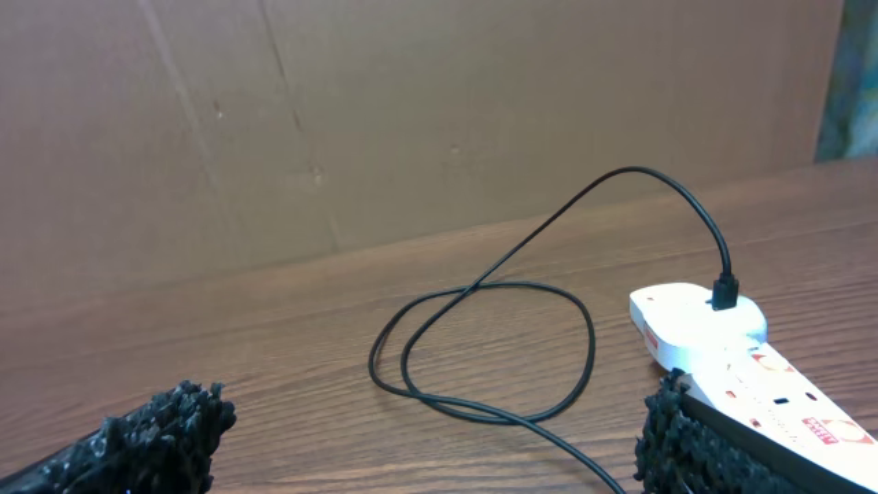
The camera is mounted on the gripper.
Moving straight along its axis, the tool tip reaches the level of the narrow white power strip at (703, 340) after 15.9 centimeters.
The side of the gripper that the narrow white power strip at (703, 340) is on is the right.
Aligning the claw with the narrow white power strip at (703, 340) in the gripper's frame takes 16.8 centimeters right and 10.0 centimeters down.
